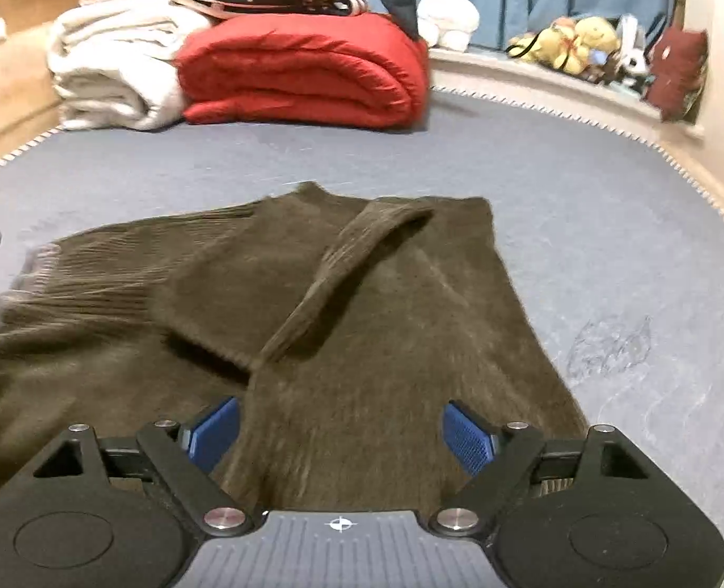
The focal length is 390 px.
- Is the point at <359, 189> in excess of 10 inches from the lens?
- Yes.
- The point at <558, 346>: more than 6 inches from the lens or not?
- Yes.
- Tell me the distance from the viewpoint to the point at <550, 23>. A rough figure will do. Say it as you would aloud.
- Fifty-two inches.
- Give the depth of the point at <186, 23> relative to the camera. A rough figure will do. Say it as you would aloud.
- Twenty-nine inches.
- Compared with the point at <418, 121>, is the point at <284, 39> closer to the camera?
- Yes.
